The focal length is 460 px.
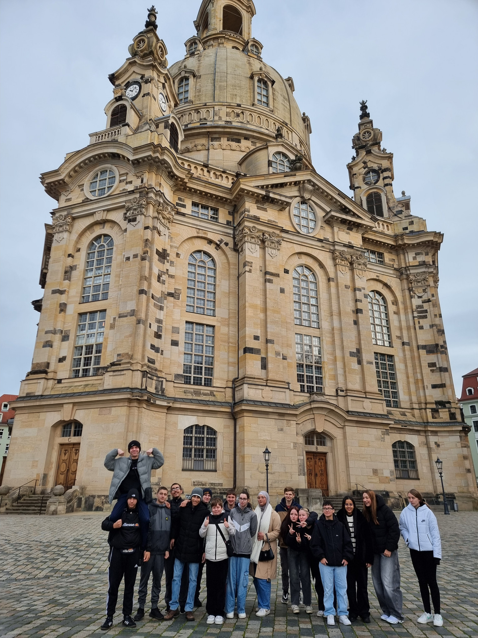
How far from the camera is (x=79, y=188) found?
32375 mm

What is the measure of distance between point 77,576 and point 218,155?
3954 centimetres

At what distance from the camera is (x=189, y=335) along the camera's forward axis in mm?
30016

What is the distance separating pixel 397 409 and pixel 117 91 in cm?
3276

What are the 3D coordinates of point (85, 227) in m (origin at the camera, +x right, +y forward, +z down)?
(-10.44, 31.17, -6.23)

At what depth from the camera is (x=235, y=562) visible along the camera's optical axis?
8094 mm

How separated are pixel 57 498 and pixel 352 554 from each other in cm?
1866

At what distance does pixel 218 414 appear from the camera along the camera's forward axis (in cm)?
2827

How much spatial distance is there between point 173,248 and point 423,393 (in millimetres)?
22247

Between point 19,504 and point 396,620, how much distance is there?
21422 millimetres

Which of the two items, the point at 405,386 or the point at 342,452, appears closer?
the point at 342,452

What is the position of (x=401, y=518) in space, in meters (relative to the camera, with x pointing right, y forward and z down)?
(2.98, 8.43, 3.66)

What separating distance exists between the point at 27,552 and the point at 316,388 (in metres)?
21.6

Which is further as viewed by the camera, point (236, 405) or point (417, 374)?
point (417, 374)

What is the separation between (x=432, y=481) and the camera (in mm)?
33469

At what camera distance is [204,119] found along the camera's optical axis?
151ft

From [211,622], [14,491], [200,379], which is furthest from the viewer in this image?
[200,379]

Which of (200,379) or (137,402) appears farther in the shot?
(200,379)

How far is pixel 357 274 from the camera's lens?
35656 millimetres

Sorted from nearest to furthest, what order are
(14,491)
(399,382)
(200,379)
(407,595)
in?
1. (407,595)
2. (14,491)
3. (200,379)
4. (399,382)

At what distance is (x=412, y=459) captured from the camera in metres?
34.1

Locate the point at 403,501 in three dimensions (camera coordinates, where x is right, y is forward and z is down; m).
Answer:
(10.48, 29.33, 11.62)

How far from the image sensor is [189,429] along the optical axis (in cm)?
2759
